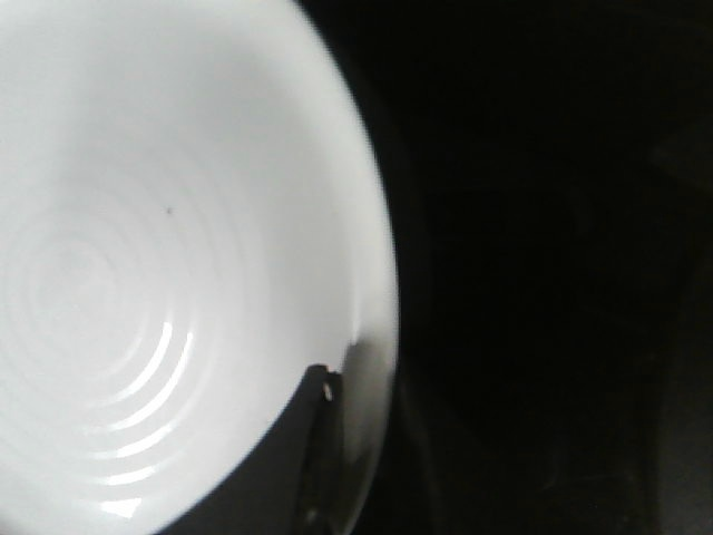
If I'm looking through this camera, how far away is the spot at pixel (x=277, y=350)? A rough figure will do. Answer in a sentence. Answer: It's about 123 mm away.
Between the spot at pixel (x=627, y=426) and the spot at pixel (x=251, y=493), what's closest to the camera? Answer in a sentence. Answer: The spot at pixel (x=251, y=493) sits closer.
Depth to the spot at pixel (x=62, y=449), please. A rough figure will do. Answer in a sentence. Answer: The depth is 143 mm.
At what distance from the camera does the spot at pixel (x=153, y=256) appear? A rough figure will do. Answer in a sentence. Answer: It's 131 mm away.
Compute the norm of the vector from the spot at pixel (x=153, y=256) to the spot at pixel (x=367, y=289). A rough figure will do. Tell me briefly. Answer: approx 57 mm
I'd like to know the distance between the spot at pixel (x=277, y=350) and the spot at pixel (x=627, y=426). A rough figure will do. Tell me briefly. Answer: About 76 mm, straight-line.
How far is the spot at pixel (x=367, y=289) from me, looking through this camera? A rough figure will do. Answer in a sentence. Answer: Its depth is about 107 mm.
